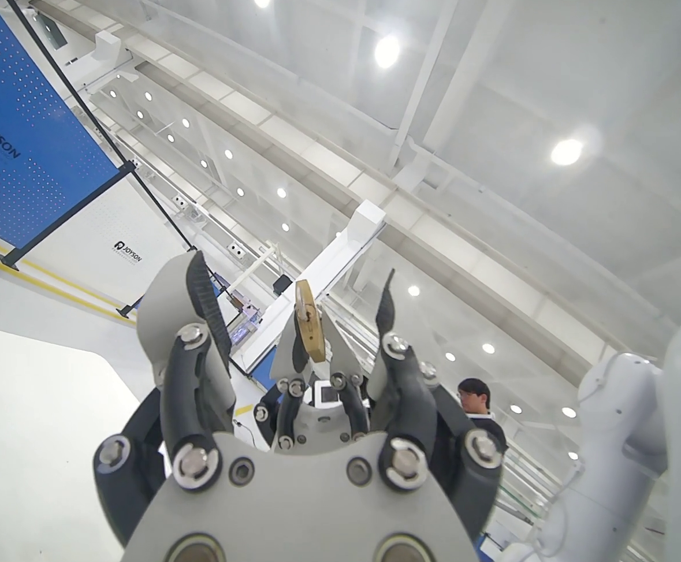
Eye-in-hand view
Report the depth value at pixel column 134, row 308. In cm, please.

Around 305.1 centimeters

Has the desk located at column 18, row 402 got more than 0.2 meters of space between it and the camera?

Yes

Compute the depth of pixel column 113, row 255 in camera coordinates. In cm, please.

Around 235.2 centimeters

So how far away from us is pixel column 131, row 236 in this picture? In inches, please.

Around 94.2 inches

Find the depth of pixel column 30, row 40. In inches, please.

Around 42.0 inches

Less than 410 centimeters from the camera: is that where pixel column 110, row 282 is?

Yes

